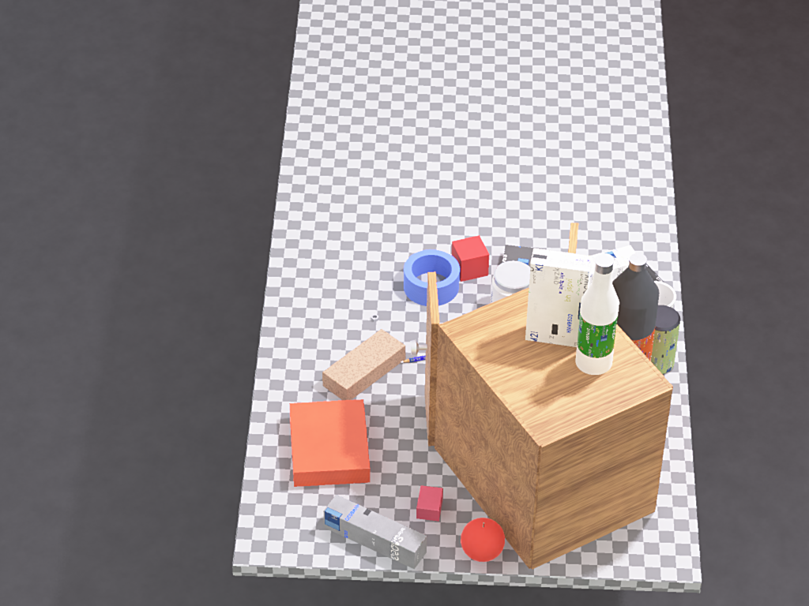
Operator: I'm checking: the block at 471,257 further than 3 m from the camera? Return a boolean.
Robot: true
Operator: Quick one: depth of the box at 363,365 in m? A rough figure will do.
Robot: ~3.9 m
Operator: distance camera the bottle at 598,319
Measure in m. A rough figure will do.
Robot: ~3.5 m
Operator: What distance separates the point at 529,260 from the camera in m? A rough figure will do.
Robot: ~4.2 m
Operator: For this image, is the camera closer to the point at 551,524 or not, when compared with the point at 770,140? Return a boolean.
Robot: true
